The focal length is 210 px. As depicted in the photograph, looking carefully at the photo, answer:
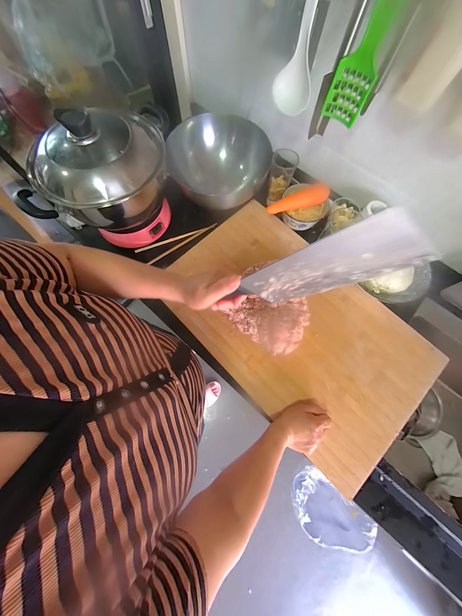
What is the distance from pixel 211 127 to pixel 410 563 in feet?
6.435

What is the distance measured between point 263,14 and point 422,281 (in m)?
0.664

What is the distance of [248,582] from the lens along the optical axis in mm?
1052

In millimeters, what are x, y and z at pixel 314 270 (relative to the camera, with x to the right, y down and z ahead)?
(86, -39, 219)

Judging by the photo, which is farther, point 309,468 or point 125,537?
point 309,468

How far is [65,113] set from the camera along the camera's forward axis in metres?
0.364

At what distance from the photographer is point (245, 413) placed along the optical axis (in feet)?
3.515

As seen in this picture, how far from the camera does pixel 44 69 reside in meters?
0.654

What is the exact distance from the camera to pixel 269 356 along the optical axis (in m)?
0.496

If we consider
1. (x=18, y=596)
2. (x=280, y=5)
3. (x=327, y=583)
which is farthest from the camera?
(x=327, y=583)

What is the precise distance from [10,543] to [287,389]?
44.4cm

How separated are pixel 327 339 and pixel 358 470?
271 mm

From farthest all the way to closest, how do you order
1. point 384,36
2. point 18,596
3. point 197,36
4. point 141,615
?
1. point 197,36
2. point 384,36
3. point 141,615
4. point 18,596

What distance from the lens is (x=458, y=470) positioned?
578 millimetres

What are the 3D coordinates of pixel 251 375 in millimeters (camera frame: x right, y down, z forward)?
(48, 157, 491)

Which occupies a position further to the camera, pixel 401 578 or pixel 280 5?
pixel 401 578

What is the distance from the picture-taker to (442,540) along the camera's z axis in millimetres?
416

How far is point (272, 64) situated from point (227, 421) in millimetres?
1288

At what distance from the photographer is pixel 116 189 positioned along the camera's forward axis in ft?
1.338

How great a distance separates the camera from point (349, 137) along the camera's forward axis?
0.505 m

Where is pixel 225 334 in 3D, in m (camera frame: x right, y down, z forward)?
(-0.013, 0.066, 0.521)

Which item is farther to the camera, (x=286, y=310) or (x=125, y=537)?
(x=286, y=310)

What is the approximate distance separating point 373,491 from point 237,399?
75.6 centimetres
